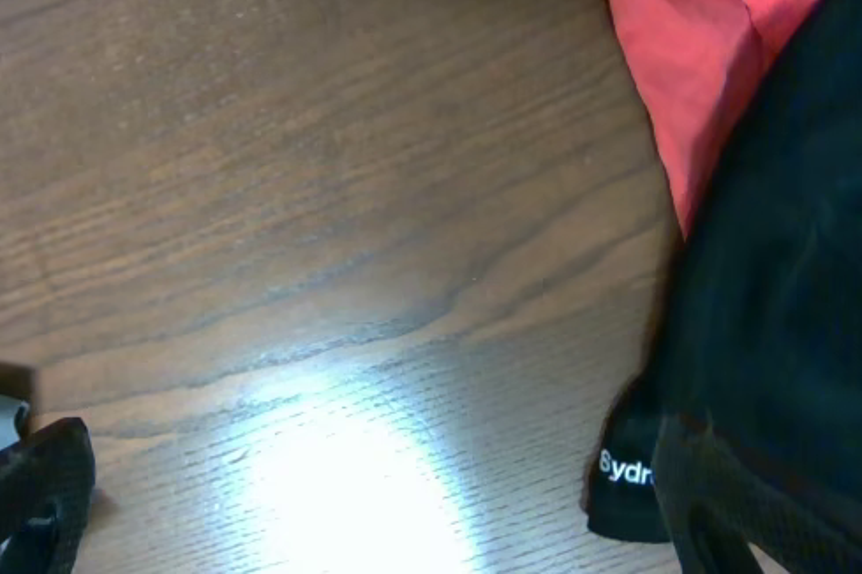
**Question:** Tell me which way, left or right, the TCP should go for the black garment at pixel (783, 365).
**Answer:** right

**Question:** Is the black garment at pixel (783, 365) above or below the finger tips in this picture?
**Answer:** above

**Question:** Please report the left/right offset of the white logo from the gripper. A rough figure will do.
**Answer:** 118 millimetres right

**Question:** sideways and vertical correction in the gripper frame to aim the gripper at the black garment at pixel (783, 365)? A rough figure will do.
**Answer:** 171 millimetres right, then 68 millimetres down

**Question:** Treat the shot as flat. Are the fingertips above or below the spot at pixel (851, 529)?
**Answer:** above

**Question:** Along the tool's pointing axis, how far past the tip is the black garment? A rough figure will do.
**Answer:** 123 millimetres

